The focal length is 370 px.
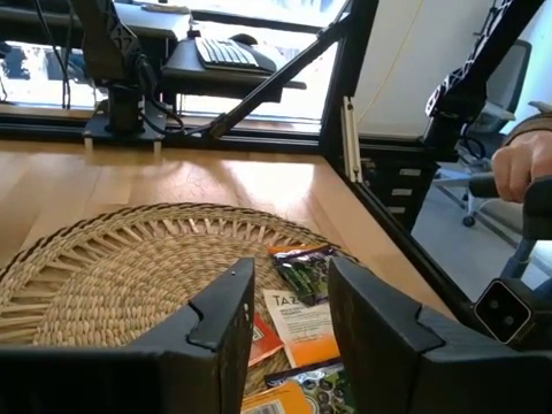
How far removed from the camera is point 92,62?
1.700ft

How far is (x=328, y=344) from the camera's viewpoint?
0.298 m

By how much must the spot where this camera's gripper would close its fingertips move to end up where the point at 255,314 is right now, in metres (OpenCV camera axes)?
(-0.021, 0.072, 0.206)

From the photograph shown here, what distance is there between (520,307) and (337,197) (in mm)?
282

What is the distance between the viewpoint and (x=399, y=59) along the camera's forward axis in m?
3.099

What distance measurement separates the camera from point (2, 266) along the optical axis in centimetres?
32.0

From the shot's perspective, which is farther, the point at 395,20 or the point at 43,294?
the point at 395,20

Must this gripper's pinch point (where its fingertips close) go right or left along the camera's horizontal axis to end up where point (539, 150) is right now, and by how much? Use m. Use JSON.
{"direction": "right", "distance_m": 0.203}

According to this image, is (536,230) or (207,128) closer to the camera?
(536,230)

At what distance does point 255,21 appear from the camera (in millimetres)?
2615

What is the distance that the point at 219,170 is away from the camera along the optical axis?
1.882 ft

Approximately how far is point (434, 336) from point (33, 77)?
2.646 m

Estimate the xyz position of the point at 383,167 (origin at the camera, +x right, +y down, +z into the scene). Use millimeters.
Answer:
(204, -76, 726)

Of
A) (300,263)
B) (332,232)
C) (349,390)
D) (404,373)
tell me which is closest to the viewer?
(404,373)

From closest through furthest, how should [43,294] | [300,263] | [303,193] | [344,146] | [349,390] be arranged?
[349,390] → [43,294] → [300,263] → [303,193] → [344,146]

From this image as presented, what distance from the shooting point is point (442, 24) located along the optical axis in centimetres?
298.9

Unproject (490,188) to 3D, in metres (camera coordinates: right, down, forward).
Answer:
(0.187, -0.017, 0.337)

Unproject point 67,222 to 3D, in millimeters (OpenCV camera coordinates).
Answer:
(-231, 17, 396)

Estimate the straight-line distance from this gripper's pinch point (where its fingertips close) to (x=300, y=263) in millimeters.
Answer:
271

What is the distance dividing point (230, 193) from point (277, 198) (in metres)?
0.066

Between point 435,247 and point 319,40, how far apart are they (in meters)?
1.607

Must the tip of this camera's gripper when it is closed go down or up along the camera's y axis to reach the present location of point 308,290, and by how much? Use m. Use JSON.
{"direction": "down", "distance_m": 0.058}

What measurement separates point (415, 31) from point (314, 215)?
305.0cm

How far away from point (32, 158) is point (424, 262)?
54.3 cm

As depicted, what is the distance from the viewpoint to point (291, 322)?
313 millimetres

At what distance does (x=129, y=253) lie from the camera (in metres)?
0.363
